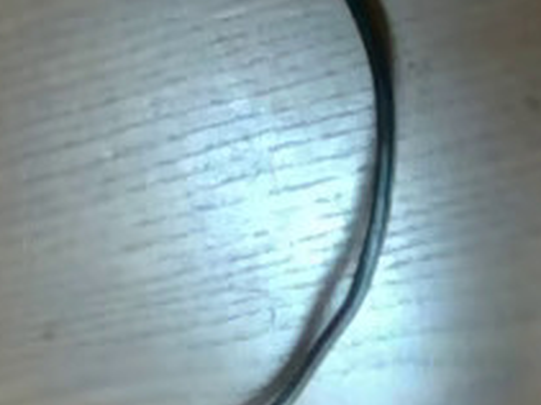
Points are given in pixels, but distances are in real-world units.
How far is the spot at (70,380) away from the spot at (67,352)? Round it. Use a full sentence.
Going straight from the spot at (70,380) to the spot at (67,352) covers 1 cm.

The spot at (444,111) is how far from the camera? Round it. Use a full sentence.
The camera is separated from the spot at (444,111) by 20 cm.

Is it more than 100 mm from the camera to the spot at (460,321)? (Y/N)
Y.

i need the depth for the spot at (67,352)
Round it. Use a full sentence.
From the viewpoint of this photo, the spot at (67,352) is 25 cm away.

